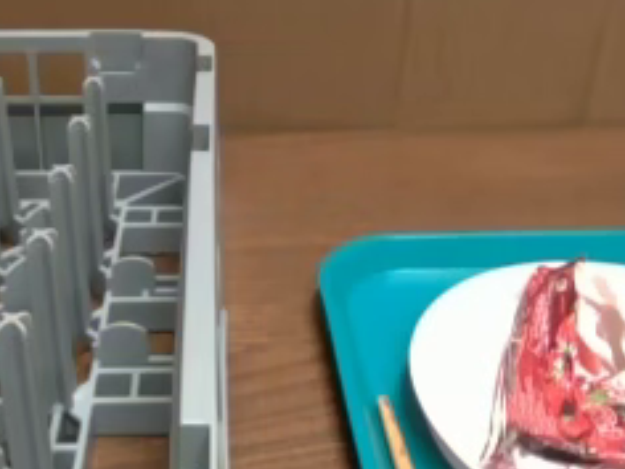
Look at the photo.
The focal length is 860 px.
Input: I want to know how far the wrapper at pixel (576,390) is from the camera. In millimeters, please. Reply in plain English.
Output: The wrapper at pixel (576,390) lies at roughly 346 millimeters from the camera.
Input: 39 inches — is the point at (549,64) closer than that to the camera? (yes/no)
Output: yes
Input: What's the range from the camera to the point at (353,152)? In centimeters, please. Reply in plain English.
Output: The point at (353,152) is at a depth of 59.9 centimeters.
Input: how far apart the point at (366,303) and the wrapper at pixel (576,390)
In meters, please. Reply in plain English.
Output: The real-world distance between the point at (366,303) and the wrapper at pixel (576,390) is approximately 0.119 meters.
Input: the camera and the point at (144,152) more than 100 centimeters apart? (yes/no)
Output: no
